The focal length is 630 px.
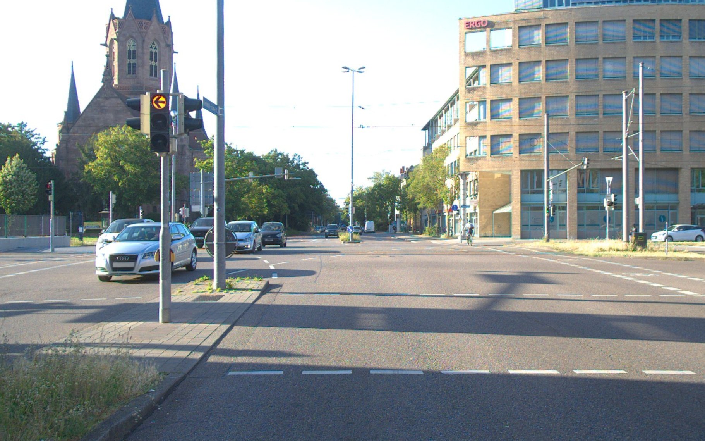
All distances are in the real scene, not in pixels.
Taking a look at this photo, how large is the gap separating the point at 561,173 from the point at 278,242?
40792 millimetres

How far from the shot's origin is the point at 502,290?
1299 cm

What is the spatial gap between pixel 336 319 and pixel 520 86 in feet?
193

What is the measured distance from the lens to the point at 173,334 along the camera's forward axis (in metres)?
8.24

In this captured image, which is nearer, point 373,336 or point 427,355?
point 427,355

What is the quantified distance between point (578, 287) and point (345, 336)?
7410 millimetres

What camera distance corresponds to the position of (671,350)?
725 centimetres

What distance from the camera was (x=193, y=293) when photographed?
12.7 metres

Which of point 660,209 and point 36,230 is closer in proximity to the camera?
point 36,230

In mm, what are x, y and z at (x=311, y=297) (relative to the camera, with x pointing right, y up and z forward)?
(-782, -1405, 12048)

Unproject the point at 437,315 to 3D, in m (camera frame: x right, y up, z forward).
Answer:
(1.33, -1.42, 9.80)

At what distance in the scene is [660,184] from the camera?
204 ft

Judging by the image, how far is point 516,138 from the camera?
210 feet

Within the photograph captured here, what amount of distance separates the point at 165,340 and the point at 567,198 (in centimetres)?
6004

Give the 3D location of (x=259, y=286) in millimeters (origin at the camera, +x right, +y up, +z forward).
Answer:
(-1979, -1348, 13319)

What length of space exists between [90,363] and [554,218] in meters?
62.5

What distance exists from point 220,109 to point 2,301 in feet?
19.0

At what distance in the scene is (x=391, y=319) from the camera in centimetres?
952

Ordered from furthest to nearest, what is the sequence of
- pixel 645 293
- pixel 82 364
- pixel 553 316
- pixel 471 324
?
pixel 645 293 → pixel 553 316 → pixel 471 324 → pixel 82 364

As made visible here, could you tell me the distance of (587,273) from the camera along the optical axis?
1683cm

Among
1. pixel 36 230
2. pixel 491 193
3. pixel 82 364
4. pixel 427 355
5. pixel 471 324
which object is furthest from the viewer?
pixel 491 193

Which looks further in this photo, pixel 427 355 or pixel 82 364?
pixel 427 355

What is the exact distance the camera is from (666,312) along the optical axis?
10.3 m
